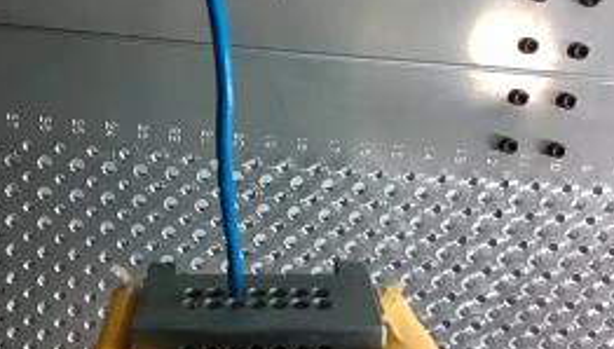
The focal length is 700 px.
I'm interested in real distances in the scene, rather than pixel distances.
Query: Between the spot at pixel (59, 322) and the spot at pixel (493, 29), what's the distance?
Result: 33.4 centimetres
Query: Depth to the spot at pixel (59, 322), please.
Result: 46.1 centimetres
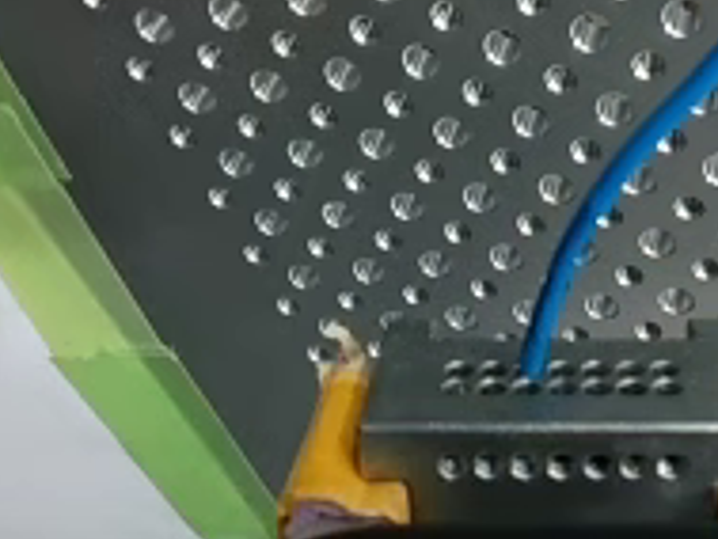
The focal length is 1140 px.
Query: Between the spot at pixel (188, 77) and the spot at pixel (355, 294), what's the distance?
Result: 7.7 centimetres
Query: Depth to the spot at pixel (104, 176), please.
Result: 31.7 centimetres
